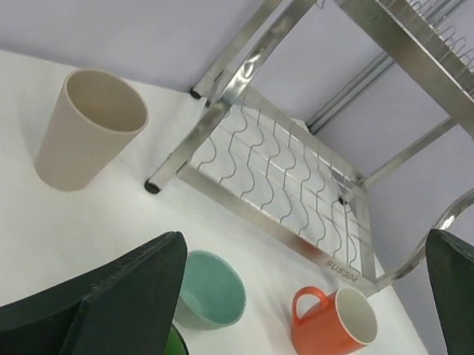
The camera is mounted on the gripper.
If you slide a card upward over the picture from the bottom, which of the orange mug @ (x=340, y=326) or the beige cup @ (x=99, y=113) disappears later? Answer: the beige cup
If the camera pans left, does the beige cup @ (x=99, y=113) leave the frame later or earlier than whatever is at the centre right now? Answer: later
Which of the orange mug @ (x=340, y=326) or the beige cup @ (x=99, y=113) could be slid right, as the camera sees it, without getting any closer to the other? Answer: the orange mug
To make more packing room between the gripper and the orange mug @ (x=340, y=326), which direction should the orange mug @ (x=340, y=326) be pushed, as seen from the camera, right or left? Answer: right
